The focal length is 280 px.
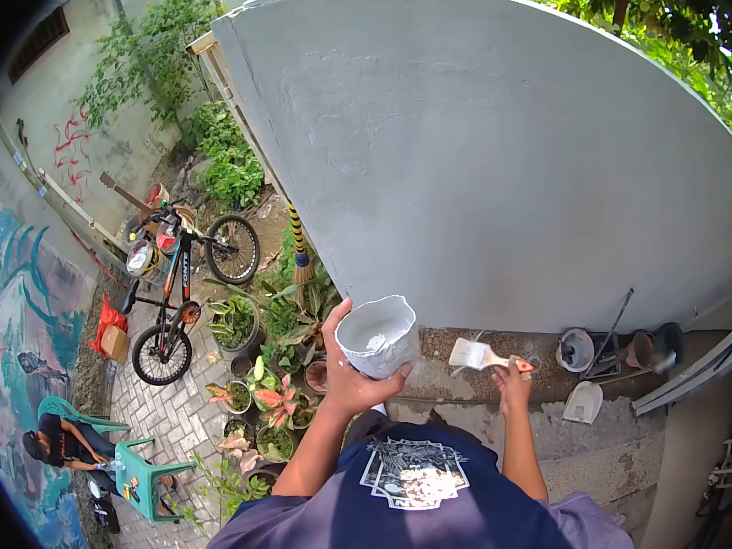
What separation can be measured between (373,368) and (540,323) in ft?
4.505

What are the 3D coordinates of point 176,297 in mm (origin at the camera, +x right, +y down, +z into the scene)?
(-1502, 177, 1855)

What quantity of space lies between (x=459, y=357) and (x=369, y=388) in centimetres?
37.4

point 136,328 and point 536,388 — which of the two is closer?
point 536,388

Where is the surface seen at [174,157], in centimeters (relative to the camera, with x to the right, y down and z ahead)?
(-223.2, -134.3, 248.0)

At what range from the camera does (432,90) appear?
15.82 inches

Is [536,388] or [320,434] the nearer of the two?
[320,434]

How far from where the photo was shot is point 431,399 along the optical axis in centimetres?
136.9

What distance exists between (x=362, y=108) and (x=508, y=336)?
1471 millimetres

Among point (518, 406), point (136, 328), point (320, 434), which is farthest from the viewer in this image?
point (136, 328)

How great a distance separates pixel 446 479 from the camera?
25.3 centimetres

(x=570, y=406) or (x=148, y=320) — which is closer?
(x=570, y=406)

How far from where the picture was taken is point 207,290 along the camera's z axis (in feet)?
6.333

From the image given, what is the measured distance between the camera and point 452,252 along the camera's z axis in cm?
91.0

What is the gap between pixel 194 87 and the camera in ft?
7.138

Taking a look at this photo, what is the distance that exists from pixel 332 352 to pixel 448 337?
4.311 ft

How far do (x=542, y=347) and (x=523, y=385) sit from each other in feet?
3.853

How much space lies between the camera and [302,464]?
1.121ft

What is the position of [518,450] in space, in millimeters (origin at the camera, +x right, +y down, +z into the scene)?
(281, 333, 394)

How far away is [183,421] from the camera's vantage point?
1472 millimetres

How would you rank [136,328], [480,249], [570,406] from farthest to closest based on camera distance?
[136,328] → [570,406] → [480,249]

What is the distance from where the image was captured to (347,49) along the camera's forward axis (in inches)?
13.82

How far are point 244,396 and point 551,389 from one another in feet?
5.955
